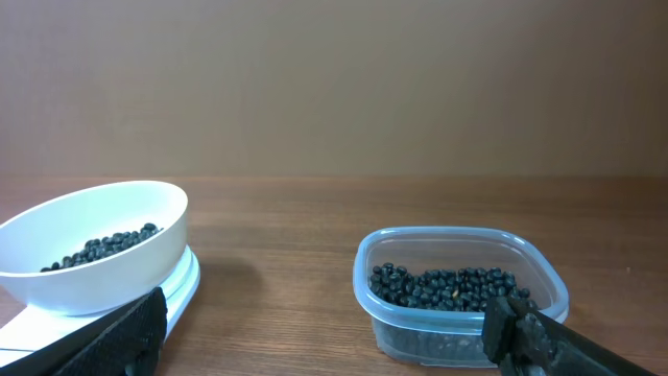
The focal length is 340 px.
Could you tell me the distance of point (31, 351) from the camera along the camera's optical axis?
0.921 ft

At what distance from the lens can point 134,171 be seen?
0.677 m

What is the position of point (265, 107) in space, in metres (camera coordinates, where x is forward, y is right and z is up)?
(0.593, -0.114, 0.141)

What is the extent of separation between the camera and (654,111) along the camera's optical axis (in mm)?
538

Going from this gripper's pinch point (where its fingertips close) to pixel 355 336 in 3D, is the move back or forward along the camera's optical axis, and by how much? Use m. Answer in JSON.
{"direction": "forward", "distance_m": 0.216}

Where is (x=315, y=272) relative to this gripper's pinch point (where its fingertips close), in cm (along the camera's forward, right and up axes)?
(30.0, -1.7, -6.4)

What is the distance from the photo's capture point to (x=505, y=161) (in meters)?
0.597

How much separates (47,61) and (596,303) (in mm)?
877

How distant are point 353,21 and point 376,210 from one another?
29.4 cm

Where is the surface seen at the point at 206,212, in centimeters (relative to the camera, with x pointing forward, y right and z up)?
(53.3, -19.6, -4.0)

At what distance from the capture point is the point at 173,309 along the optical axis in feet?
1.048

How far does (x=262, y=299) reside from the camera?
14.09 inches

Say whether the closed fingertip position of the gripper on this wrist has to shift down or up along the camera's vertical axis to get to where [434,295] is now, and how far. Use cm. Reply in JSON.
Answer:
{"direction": "down", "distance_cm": 6.5}

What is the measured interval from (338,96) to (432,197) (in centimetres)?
23.0

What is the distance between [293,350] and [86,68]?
1.998ft

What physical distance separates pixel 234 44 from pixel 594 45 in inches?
21.97

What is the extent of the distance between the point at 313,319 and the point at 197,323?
0.114m

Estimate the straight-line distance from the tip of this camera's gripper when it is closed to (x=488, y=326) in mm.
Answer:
47

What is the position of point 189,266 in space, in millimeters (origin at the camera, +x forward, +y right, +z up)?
(361, -151, -85)

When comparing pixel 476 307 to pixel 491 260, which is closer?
pixel 476 307

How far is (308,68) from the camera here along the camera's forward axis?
1.831 feet

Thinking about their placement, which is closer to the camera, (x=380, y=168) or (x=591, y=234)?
(x=591, y=234)

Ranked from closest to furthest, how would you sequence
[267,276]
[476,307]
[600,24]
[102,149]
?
[476,307]
[267,276]
[600,24]
[102,149]

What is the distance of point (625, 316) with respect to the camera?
317 mm

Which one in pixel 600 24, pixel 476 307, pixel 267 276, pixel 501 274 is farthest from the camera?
pixel 600 24

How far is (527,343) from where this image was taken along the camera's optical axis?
0.079m
